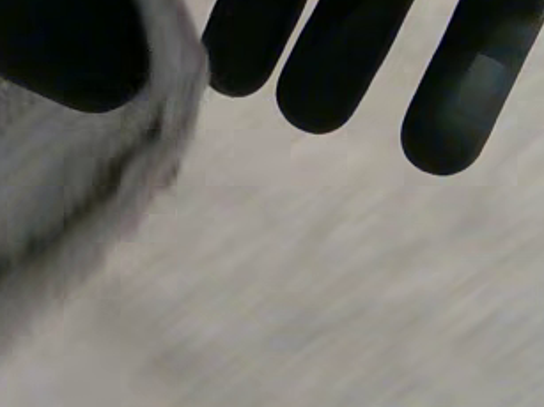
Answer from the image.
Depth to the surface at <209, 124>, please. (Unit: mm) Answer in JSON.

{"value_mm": 535}

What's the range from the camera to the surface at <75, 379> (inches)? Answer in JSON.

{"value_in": 21.2}

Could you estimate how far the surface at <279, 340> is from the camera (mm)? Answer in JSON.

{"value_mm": 545}

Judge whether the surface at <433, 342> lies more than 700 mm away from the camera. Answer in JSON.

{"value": false}

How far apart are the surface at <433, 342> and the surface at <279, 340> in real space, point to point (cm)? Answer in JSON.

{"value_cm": 11.8}

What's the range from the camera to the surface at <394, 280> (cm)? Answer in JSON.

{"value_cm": 54.8}

